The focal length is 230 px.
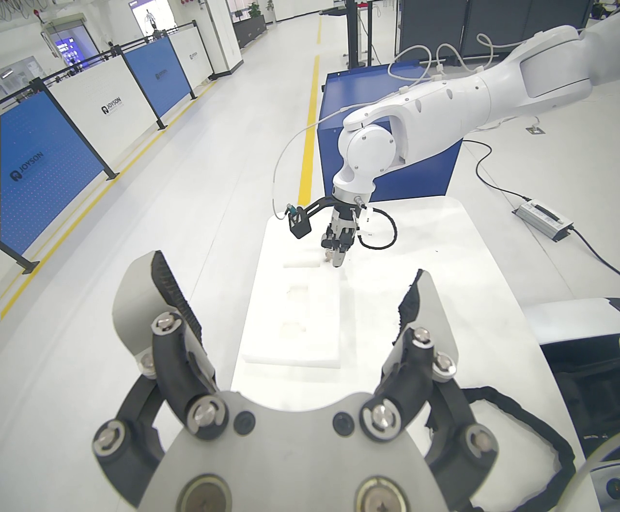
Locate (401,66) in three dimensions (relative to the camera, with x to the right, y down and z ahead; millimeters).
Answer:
(449, -829, 945)

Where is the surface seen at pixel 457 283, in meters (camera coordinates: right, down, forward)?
(0.366, 0.053, 0.518)

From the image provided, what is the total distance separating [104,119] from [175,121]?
1268mm

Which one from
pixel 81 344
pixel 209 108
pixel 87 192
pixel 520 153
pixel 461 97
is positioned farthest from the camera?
pixel 209 108

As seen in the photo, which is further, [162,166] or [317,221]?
[162,166]

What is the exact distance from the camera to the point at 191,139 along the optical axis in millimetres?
3101

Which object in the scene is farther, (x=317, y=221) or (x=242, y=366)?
(x=317, y=221)

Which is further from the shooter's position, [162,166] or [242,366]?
[162,166]

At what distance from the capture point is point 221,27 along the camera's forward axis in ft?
15.60

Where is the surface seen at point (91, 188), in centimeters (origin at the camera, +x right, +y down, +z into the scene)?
(-251.7, -87.5, 271.3)

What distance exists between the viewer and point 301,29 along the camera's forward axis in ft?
19.80

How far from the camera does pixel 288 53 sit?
5.36 m

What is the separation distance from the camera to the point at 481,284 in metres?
0.50

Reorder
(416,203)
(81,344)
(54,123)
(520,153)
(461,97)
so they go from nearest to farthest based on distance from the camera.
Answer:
1. (461,97)
2. (416,203)
3. (81,344)
4. (520,153)
5. (54,123)

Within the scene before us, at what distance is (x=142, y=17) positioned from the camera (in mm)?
4001

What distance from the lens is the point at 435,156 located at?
67.5 centimetres

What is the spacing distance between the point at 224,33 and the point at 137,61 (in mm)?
2818

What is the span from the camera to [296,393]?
1.434ft

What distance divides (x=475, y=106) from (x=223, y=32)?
22.509 feet

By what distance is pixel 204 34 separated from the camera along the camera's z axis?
466.1 cm

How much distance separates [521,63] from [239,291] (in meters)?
1.35

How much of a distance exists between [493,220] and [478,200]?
7.53 inches

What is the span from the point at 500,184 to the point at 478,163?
285mm
